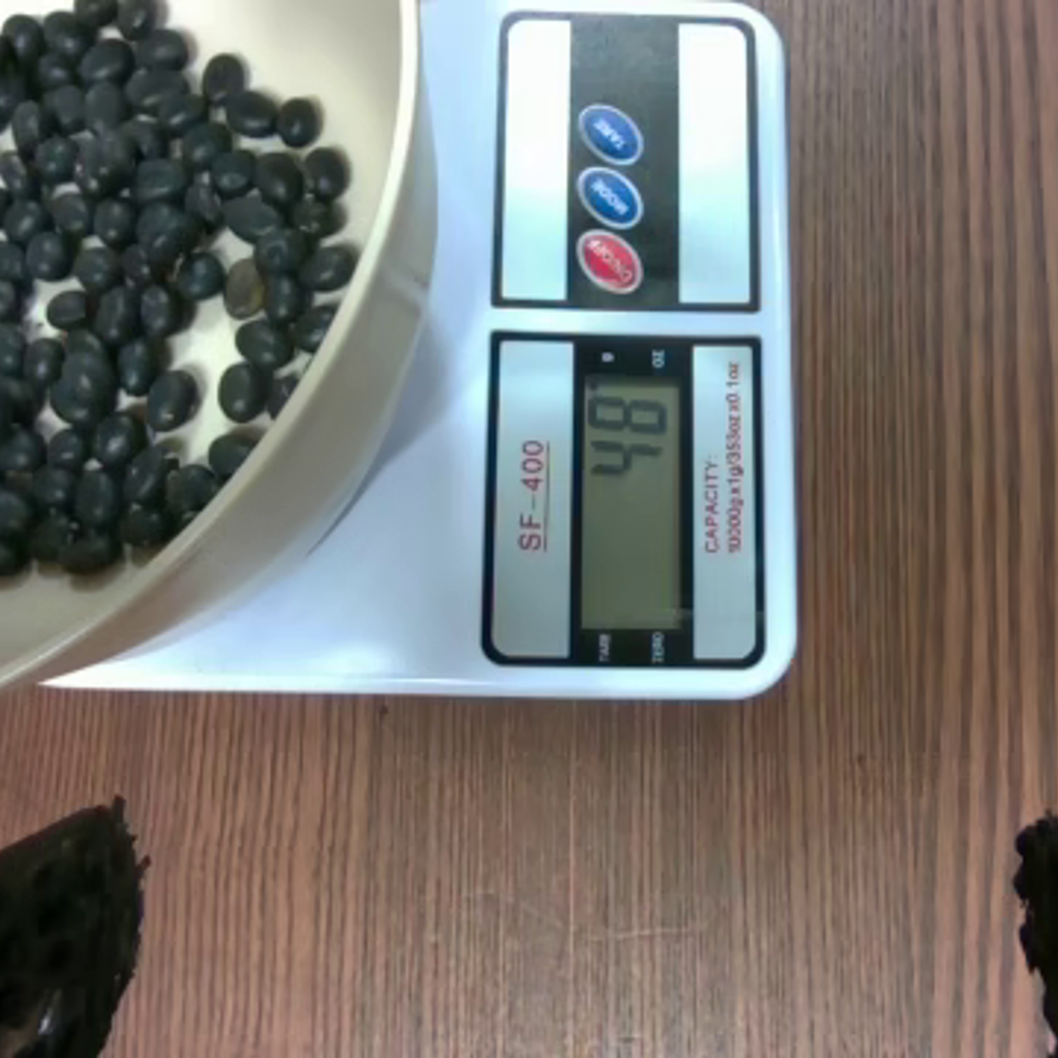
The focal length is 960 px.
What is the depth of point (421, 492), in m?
0.19
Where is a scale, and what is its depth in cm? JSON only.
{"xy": [553, 559], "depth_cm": 19.1}
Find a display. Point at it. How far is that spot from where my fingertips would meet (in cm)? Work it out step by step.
Where the fingertips would meet: pixel (595, 869), depth ≈ 9.5 cm
Display: pixel (633, 401), depth ≈ 19.6 cm
Ahead = object depth - fingertip depth = 19.6 - 9.5 = 10.1 cm
Right of the fingertips ≈ 0.7 cm
Down from the fingertips ≈ -6.1 cm
Straight-line distance = sqrt(ahead^2 + right^2 + down^2) = sqrt(10.1^2 + 0.7^2 + (-6.1)^2) = 11.8 cm
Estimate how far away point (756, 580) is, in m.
0.19
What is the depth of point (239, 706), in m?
0.21
